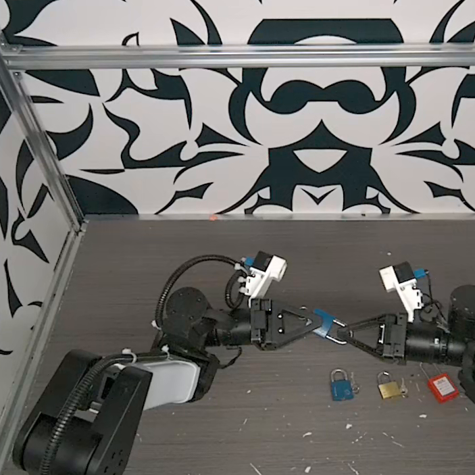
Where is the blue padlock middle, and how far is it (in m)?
(342, 389), 0.950 m
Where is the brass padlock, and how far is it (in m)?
(388, 388), 0.964 m
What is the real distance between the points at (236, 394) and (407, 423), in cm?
31.5
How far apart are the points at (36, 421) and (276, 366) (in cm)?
52.4
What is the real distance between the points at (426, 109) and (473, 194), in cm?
28.8
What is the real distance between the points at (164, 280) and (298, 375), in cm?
38.8
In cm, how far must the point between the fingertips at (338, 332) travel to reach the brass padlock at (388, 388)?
26.0
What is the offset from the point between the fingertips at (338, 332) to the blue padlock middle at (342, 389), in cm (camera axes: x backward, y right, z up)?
-18.5, 2.3, -12.8
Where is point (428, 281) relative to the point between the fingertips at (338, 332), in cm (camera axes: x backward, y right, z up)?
1.2, 13.0, 7.6
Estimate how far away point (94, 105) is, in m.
1.04
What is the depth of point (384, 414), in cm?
93.4
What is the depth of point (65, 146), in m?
1.12
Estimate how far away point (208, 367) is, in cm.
73.8
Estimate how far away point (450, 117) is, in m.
1.09
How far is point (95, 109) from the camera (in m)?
1.05
